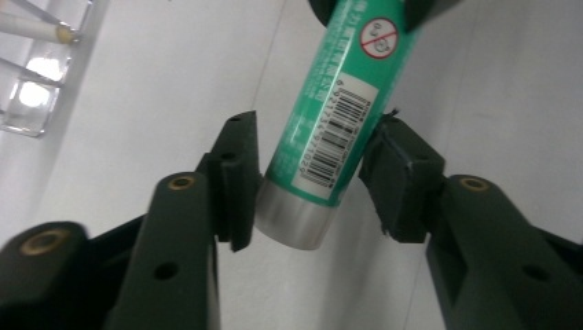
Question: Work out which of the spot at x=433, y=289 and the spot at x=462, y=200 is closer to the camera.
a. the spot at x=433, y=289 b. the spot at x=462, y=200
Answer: b

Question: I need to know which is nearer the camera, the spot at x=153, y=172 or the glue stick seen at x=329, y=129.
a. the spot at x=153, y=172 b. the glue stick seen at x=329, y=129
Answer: b

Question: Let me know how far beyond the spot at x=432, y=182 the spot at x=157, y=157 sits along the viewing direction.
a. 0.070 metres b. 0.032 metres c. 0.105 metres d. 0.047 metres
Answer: c

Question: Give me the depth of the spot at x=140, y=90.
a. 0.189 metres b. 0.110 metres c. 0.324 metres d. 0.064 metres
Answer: a

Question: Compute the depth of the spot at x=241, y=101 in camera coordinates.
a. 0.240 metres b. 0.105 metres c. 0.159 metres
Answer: c

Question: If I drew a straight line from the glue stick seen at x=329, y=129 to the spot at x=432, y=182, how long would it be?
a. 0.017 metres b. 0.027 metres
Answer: b

